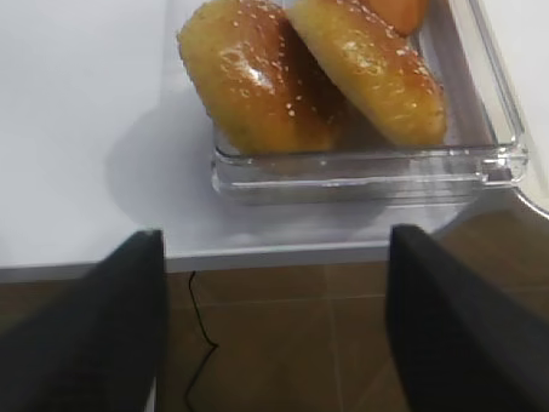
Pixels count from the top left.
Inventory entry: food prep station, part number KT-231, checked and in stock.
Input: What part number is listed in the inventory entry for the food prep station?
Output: The part number listed is KT-231.
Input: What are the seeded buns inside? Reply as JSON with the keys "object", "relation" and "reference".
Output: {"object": "seeded buns", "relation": "in", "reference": "clear container"}
Input: From the camera, how far is the bun-top bin seen at x=366, y=165 in m? Just the number.
Output: 0.261
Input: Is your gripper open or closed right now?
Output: It is open.
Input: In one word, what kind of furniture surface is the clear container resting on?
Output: Table
Input: I'd like the distance from the camera to pixel x=349, y=44. (Unit: m) Just the number.
Output: 0.243
